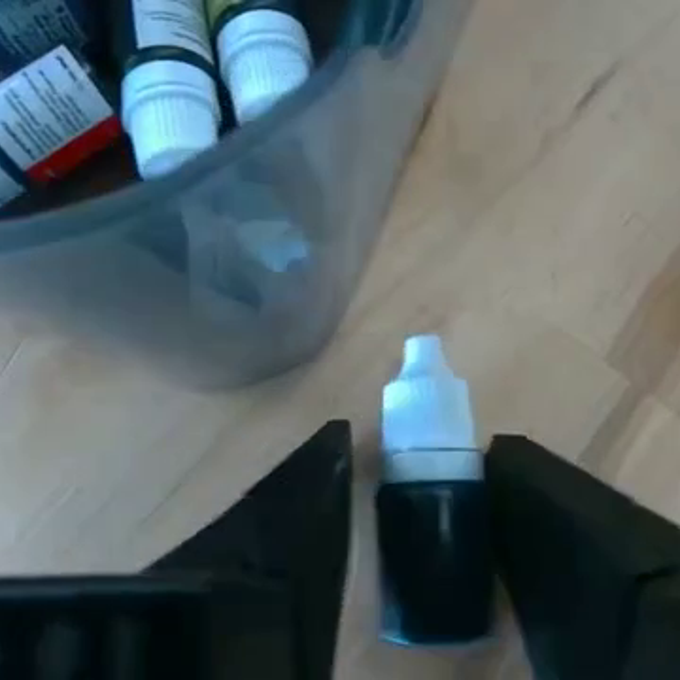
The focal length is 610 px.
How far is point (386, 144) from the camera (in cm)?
13.1
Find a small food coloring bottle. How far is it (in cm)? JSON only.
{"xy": [431, 510], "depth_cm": 9.6}
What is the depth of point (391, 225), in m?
0.132
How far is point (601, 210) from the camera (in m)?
0.135
